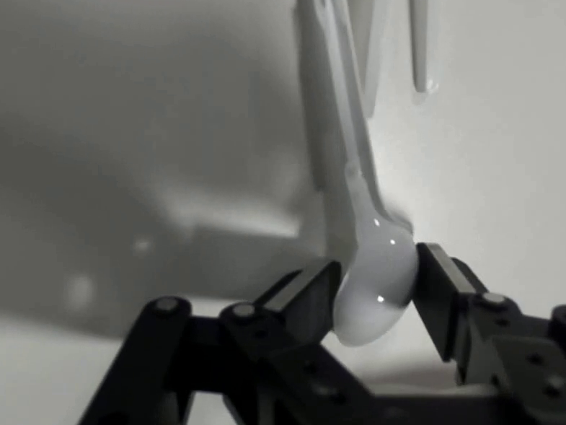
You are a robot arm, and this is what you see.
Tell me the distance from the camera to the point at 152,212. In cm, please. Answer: Depth: 12.2 cm.
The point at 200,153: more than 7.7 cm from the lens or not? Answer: yes
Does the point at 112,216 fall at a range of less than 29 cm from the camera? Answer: yes
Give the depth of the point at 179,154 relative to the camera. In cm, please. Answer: Approximately 11.9 cm.
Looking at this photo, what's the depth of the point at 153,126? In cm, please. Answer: That's 11.3 cm.
